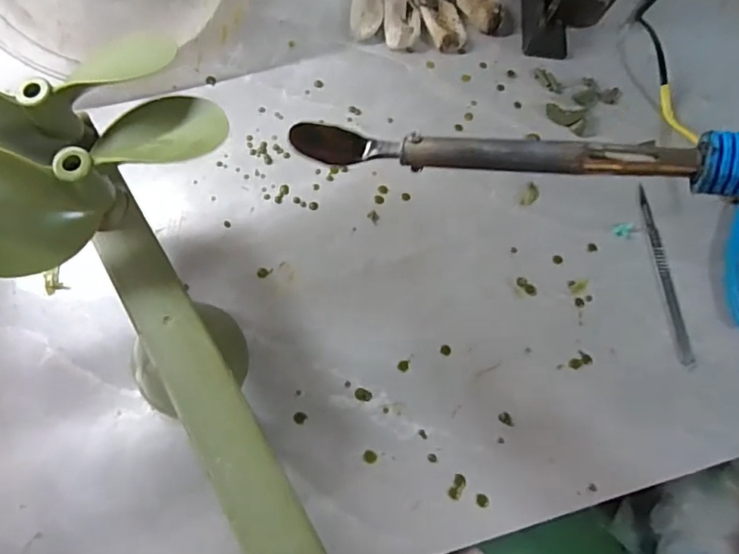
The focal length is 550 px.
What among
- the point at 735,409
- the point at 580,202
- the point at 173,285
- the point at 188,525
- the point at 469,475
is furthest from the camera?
the point at 580,202

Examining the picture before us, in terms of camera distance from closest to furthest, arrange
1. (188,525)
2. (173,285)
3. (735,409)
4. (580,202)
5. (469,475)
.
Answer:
(173,285) < (188,525) < (469,475) < (735,409) < (580,202)

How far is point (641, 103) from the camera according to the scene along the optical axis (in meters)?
0.508

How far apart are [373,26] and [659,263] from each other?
1.000 feet

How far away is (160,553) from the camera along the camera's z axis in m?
0.323

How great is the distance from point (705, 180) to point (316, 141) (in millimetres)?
165

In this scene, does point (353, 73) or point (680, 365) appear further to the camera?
point (353, 73)

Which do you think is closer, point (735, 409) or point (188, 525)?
point (188, 525)

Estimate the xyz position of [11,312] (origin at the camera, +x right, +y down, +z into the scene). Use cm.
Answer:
(-25.8, 2.5, 36.0)

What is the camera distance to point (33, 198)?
0.251 m

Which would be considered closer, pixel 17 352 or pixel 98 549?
pixel 98 549

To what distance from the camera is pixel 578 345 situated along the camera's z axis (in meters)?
0.417

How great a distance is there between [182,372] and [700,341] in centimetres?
36.3

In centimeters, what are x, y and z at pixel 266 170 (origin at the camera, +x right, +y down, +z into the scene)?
(-8.5, -8.6, 42.9)

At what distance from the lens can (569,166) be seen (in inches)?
9.89

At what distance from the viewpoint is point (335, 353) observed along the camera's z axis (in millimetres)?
386

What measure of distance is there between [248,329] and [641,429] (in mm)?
271

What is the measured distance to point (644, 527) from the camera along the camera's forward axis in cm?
94.1

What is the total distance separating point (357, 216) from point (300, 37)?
0.627 ft

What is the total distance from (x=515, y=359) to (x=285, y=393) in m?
0.162

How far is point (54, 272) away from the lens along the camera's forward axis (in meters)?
0.370

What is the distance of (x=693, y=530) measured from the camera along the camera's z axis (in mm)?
898

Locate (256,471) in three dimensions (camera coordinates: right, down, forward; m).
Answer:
(-0.057, 0.094, 0.265)
